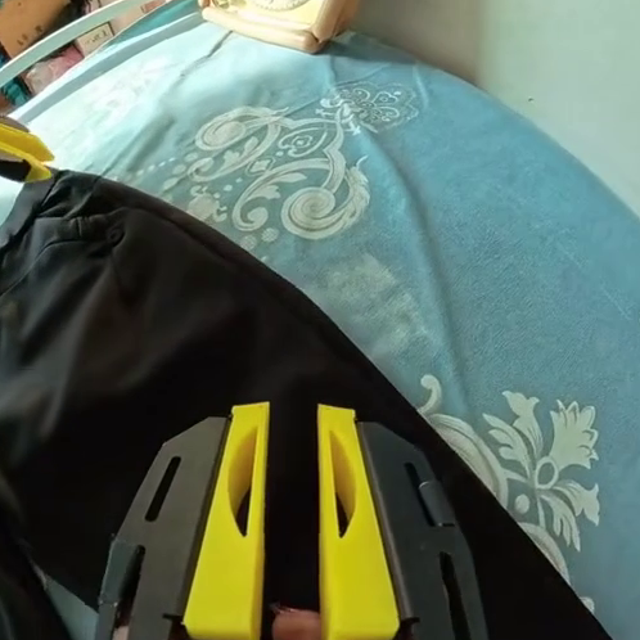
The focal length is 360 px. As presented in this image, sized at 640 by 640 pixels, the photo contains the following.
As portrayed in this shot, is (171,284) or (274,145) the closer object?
(171,284)

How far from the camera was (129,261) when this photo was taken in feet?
0.982

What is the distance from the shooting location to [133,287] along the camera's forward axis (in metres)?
0.286

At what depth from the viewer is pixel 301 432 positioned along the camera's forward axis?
0.741 ft

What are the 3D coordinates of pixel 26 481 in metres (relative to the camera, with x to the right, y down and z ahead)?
(-0.228, 0.108, 0.200)

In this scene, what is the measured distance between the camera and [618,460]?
0.732 ft

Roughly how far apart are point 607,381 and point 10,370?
1.720ft

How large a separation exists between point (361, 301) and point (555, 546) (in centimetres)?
24.1

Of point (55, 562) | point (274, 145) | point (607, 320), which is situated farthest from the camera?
point (274, 145)

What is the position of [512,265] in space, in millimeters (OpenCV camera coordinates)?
(169, -56, 302)

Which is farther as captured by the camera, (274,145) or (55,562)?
(274,145)

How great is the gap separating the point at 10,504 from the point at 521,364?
1.369 ft

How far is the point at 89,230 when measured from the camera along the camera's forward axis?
0.318m

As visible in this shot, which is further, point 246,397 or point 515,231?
point 515,231

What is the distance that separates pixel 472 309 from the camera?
0.925 feet

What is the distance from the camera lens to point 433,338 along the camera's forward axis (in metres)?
0.271

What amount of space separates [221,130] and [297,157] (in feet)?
0.361

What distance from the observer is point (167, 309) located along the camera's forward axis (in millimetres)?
274

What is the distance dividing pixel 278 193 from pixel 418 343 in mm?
193

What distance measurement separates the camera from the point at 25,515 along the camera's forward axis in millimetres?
188

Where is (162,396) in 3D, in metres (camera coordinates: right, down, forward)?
(-0.113, 0.051, 0.239)

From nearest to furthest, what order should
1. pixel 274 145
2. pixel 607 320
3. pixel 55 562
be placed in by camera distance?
pixel 55 562, pixel 607 320, pixel 274 145

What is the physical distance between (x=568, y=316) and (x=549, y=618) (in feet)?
0.800
